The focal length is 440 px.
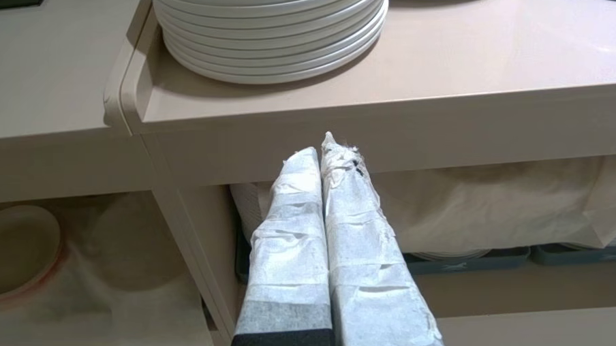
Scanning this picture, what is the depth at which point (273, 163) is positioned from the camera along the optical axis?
17.13 inches

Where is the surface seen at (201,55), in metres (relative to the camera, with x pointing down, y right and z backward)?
(-0.107, -0.098, -0.397)

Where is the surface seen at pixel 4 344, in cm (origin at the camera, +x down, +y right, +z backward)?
(29.7, -52.4, -71.0)

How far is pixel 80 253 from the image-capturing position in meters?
0.776

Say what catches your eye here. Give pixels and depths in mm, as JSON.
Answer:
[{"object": "white wrinkled cloth", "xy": [51, 337], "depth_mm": 714}]

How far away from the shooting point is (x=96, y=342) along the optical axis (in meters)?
0.718

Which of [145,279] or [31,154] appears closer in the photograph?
[31,154]

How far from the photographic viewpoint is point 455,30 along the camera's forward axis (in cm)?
45.7

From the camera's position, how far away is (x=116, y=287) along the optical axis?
73.5 centimetres

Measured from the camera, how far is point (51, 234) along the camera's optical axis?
0.800 metres

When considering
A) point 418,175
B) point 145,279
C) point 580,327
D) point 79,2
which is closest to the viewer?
point 79,2

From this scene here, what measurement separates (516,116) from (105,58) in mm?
420

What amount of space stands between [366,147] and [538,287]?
56.3 cm

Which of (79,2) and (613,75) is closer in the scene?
(613,75)

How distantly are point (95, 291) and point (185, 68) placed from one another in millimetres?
503

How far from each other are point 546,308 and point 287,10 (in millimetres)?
704

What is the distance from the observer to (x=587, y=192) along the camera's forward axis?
679 millimetres

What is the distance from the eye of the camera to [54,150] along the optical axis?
1.318 feet
